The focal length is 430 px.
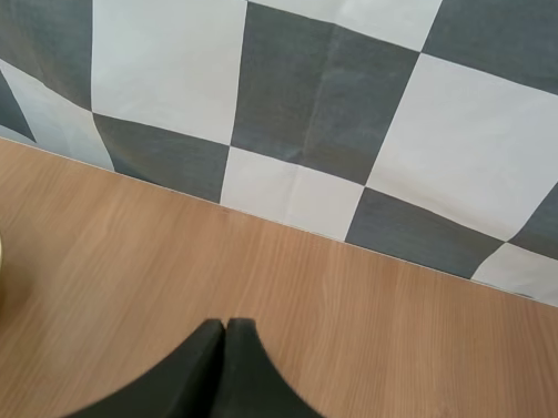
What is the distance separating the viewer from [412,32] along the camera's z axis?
35.4cm

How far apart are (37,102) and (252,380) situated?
566 mm

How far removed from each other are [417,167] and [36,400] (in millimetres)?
408

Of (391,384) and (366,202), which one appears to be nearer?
(391,384)

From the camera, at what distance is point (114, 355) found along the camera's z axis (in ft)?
1.293

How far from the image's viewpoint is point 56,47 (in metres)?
0.453

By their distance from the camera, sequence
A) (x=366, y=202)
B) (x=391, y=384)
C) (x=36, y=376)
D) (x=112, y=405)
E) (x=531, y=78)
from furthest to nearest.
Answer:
(x=366, y=202) → (x=391, y=384) → (x=36, y=376) → (x=531, y=78) → (x=112, y=405)

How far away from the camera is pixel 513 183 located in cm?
40.2

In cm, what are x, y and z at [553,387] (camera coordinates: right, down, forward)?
(28.3, 18.5, 43.8)

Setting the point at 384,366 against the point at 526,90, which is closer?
the point at 526,90

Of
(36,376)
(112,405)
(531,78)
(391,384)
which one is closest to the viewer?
(112,405)

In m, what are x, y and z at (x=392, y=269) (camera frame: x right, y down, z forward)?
(0.132, 0.071, 0.500)

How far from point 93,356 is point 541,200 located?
1.449ft

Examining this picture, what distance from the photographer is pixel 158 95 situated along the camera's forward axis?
46.0 centimetres

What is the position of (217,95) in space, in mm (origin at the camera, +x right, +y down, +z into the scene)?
(-63, -117, 445)

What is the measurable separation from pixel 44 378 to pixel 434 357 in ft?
1.226

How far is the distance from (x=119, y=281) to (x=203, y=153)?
167 mm

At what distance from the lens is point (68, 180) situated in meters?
0.510

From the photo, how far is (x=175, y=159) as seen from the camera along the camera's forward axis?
1.651 feet

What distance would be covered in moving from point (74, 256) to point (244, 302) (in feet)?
0.610

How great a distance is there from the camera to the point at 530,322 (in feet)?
1.580

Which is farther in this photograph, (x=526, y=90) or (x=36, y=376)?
(x=36, y=376)

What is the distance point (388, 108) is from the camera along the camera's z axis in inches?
15.78
